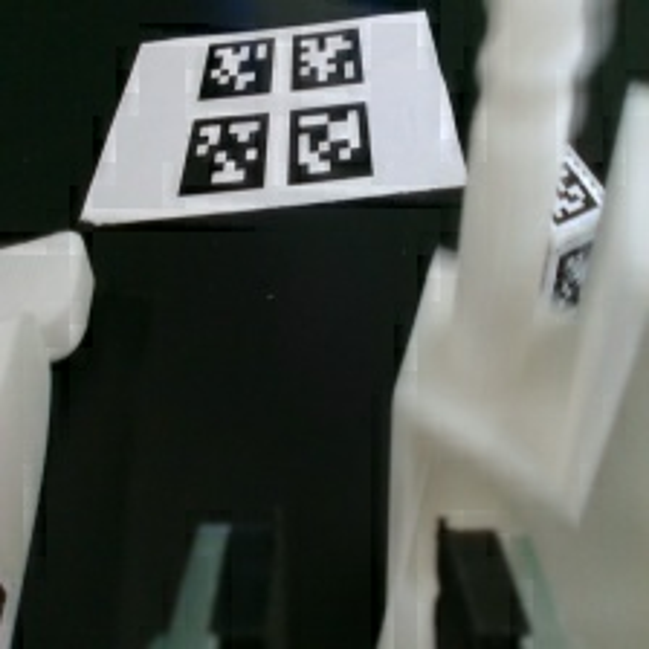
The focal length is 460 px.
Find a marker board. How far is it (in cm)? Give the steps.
Pixel: (276, 117)
Edges: (108, 138), (447, 100)
Span in pixels = √((447 − 108)² + (138 − 100)²) = 341 px
Actual span ≈ 21.4 cm
Distance = focal length × actual span ÷ span in pixels = 460 × 21.4 ÷ 341 = 28.9 cm
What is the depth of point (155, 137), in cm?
28.8
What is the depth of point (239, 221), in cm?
24.4
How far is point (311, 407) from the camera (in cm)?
18.6
